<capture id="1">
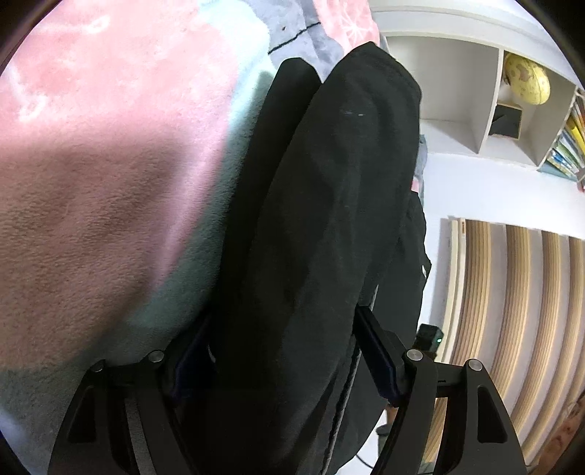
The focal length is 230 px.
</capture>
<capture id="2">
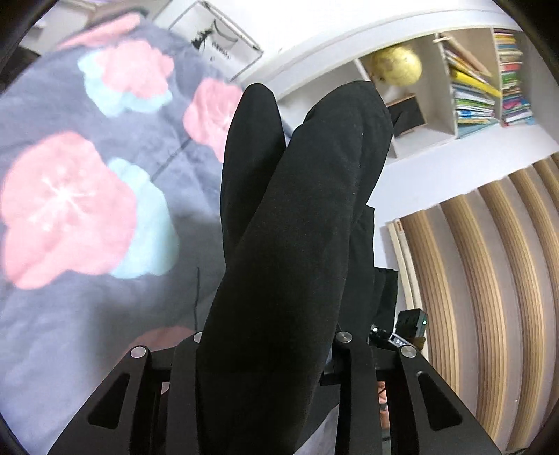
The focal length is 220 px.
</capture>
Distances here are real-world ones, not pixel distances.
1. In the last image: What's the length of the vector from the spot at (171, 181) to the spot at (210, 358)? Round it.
0.34 m.
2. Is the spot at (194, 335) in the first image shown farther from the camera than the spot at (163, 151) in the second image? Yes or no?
No.
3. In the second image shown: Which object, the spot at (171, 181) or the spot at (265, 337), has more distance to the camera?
The spot at (171, 181).
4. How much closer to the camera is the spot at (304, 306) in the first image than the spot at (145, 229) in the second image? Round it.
0.19 m.
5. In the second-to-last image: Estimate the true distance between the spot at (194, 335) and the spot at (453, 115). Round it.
1.18 m.
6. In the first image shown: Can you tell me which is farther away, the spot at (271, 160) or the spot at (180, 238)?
The spot at (271, 160).
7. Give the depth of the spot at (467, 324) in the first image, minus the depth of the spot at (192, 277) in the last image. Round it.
0.25 m.
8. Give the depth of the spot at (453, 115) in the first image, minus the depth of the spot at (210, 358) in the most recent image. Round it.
0.61 m.
